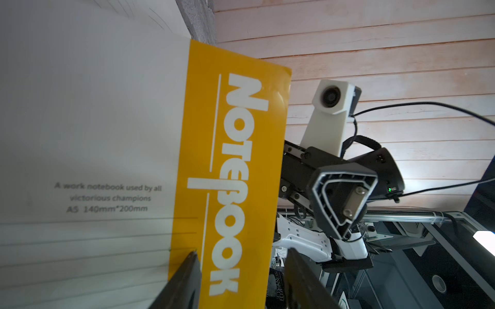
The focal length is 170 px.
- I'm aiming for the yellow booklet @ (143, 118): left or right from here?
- Left
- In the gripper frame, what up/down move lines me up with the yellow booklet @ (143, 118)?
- Up: 2.7 in
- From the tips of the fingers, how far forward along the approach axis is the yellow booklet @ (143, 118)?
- 0.5 in
